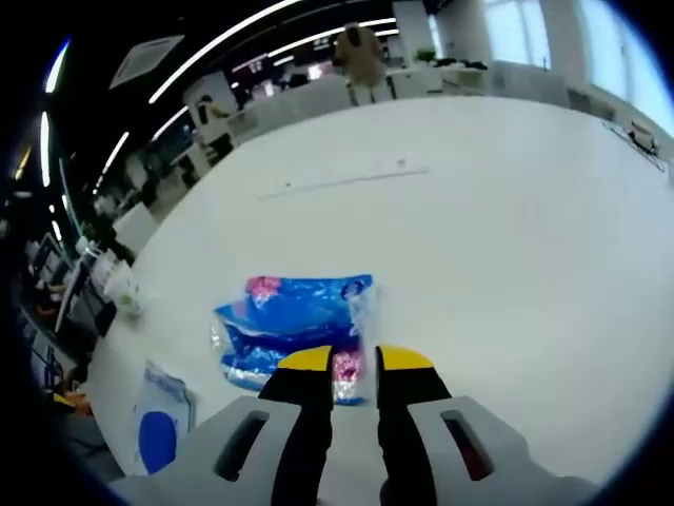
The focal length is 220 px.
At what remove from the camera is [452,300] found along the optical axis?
0.524ft

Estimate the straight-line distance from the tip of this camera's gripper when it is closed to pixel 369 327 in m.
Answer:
0.04

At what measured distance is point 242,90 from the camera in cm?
254.9

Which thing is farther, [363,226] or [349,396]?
[363,226]

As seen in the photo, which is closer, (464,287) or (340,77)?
(464,287)

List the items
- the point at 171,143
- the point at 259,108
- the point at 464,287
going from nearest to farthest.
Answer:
the point at 464,287 < the point at 259,108 < the point at 171,143

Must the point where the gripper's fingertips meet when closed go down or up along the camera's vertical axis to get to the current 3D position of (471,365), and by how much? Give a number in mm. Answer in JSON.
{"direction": "down", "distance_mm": 26}

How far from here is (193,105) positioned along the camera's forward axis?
2742mm

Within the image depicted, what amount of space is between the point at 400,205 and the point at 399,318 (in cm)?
14.3

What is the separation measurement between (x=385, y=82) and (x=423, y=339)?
2936 mm

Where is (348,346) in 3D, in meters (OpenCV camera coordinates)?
(0.000, 0.069, 0.147)

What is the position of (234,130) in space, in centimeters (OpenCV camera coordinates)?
(-148.1, -153.0, 234.6)

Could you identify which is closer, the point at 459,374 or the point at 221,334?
the point at 459,374

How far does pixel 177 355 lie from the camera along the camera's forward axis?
0.18 metres

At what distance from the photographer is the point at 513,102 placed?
528 mm

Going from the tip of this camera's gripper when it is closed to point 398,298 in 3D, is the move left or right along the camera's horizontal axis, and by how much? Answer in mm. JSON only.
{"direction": "right", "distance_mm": 30}

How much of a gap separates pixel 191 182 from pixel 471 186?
15.099ft

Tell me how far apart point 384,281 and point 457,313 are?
68 mm

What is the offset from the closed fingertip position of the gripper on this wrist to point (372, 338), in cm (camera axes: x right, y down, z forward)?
(0.7, 1.3, 3.0)

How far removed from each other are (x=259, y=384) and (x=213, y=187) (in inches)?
23.37

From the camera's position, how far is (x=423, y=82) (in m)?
2.20

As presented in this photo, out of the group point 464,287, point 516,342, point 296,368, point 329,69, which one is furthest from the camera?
point 329,69

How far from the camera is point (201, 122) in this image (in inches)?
90.98

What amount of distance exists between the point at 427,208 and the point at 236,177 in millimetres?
501

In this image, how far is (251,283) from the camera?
0.21m

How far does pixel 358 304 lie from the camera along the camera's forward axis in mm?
143

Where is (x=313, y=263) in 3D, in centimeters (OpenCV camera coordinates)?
(-3.6, 1.6, 22.9)
